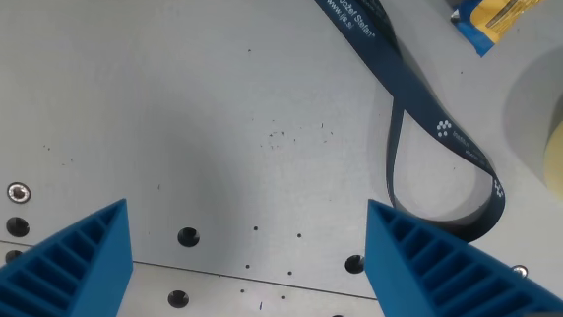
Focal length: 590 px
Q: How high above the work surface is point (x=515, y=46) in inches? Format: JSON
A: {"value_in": 0.0}
